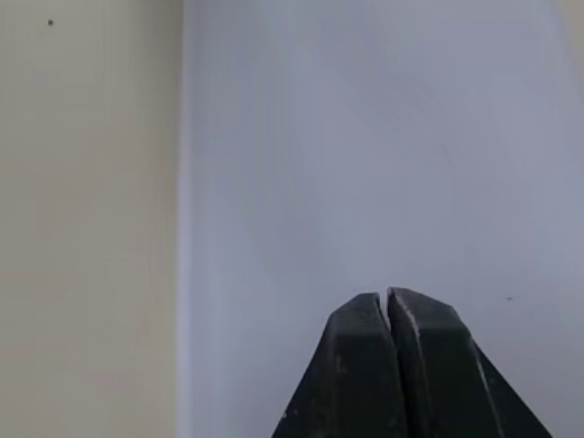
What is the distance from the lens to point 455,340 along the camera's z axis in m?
0.072

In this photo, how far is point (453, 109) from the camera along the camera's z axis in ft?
0.398

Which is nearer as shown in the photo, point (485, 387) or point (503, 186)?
point (485, 387)

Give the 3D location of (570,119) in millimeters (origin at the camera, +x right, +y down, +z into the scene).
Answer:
(60, -21, 129)

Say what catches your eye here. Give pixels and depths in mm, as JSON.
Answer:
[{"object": "white lid", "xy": [382, 122], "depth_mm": 121}]

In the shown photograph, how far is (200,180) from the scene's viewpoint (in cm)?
12.3

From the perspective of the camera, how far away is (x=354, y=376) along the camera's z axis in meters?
0.069

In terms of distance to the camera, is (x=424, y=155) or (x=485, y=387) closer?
(x=485, y=387)

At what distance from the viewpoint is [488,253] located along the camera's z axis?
10.8 cm

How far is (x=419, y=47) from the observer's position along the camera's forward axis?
13.5 cm

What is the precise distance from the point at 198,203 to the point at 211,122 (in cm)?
2.0

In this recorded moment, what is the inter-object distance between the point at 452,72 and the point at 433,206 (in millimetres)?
33

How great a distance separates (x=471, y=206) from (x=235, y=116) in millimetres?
51

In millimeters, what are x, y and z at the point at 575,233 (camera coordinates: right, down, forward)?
(52, 3, 110)

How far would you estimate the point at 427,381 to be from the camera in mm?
67

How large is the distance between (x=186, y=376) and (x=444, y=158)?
0.062 metres

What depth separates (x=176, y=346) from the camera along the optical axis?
10.5 cm

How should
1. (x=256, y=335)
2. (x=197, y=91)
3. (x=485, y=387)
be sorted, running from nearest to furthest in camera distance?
(x=485, y=387)
(x=256, y=335)
(x=197, y=91)
